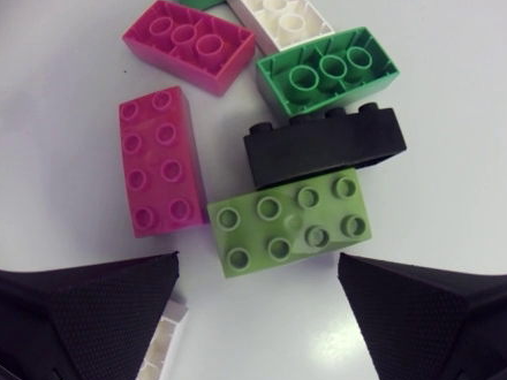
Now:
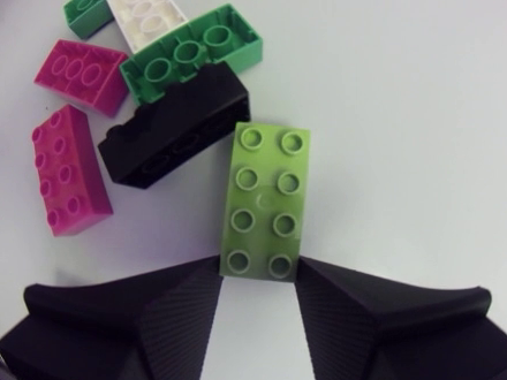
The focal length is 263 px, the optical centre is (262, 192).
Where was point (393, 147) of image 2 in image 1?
[471, 178]
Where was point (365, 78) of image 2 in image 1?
[455, 114]
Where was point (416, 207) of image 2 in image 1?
[481, 231]
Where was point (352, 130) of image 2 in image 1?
[445, 158]
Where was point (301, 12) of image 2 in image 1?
[406, 40]
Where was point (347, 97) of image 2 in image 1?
[443, 128]
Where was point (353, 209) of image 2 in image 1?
[441, 227]
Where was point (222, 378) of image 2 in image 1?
out of view
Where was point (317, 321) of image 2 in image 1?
on the gripper
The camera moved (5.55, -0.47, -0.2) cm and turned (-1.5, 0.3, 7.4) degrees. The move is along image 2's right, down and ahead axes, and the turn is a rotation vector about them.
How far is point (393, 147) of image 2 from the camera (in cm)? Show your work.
In image 1: (471, 178)
Lens distortion: too large to triangulate
Depth ≈ 12.5 cm
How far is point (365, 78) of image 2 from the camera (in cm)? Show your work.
In image 1: (455, 114)
Lens distortion: too large to triangulate
Depth ≈ 12.7 cm
